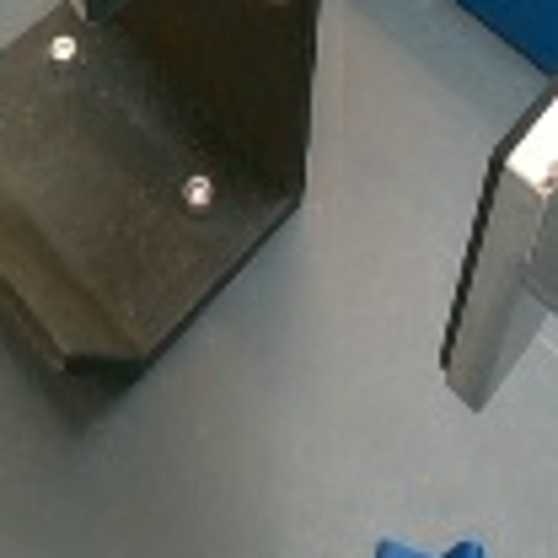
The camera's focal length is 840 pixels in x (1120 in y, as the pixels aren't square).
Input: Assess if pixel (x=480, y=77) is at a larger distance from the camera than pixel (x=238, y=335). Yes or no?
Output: Yes
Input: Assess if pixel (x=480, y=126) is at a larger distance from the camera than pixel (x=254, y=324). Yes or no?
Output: Yes
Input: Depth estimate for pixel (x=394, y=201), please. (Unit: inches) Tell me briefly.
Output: Roughly 12.1 inches.
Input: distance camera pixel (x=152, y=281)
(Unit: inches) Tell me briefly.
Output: It's 10.9 inches away.
